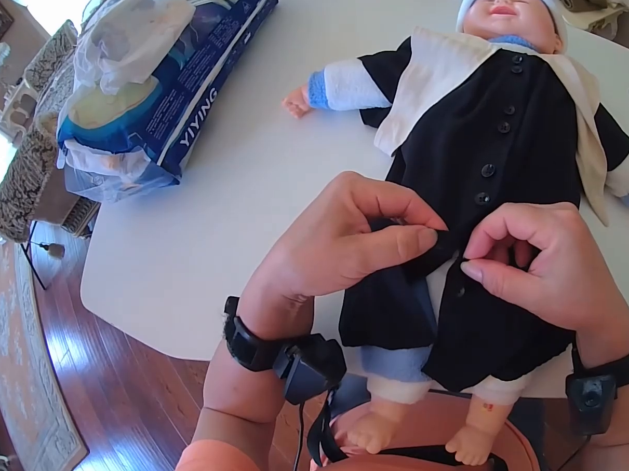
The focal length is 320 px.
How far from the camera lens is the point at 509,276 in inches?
6.11

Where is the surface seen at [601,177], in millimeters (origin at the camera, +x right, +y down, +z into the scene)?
(278, -61, 216)

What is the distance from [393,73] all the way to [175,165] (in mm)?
264

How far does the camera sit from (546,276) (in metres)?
0.139

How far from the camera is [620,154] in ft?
0.650

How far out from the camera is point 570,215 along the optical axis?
5.12 inches

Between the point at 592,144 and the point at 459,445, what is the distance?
0.299m

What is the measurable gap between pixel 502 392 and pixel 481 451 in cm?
5.6

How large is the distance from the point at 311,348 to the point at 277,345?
0.027 meters

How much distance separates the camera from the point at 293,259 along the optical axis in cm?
17.8

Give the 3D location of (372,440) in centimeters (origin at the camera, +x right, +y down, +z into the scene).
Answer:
(3.5, 15.3, 20.0)

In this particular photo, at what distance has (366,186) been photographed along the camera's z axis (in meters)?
0.175

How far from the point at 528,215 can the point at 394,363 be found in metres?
0.140

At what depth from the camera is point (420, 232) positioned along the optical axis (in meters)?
0.171

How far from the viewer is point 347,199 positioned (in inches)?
6.80

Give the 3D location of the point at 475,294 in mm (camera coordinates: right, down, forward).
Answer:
(100, 38, 180)

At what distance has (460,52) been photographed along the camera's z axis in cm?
22.7
